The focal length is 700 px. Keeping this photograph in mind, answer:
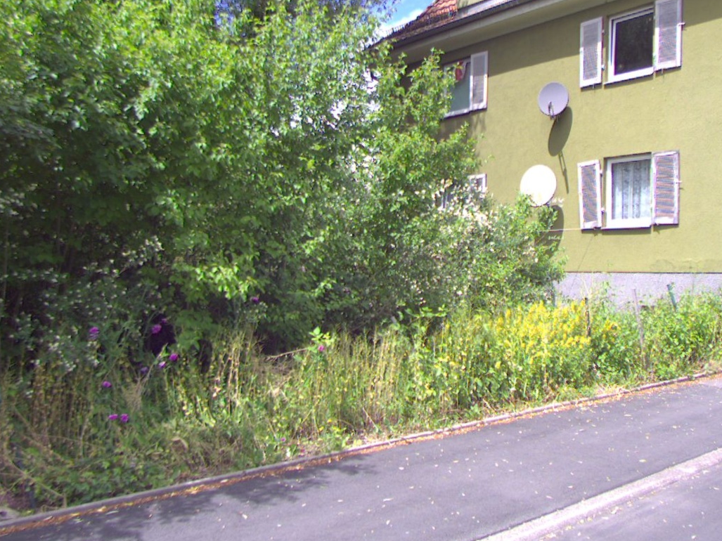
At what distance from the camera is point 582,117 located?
14.1 metres

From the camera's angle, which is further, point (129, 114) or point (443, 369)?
point (443, 369)

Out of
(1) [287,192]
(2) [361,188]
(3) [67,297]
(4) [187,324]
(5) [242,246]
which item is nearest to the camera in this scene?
(3) [67,297]

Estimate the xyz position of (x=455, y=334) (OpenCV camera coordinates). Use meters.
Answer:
(0.94, 0.62, 6.99)

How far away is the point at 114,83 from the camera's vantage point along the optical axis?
5.65 meters

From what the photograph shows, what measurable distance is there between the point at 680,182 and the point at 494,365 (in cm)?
738

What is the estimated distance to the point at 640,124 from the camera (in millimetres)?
13154

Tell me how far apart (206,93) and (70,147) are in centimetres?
112

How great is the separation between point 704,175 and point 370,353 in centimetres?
830

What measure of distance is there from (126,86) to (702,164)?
33.5 ft

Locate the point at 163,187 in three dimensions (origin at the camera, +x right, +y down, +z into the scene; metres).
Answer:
(-1.66, -0.67, 5.85)

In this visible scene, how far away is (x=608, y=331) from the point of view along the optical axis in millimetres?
8867

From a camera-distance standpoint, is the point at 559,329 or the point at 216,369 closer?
the point at 216,369

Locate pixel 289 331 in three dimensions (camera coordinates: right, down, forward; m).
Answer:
(-0.71, 0.58, 6.84)

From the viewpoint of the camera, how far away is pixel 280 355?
6889 millimetres

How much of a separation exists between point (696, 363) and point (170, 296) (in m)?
7.23

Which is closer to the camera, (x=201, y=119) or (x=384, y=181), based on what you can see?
(x=201, y=119)

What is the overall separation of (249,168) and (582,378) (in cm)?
436

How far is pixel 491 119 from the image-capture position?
51.9 ft

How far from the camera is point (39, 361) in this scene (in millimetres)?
4431

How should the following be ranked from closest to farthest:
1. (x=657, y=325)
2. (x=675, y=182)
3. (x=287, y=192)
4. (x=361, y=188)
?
(x=287, y=192), (x=361, y=188), (x=657, y=325), (x=675, y=182)

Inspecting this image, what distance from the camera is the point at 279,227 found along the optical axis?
264 inches

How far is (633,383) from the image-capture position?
27.3 feet
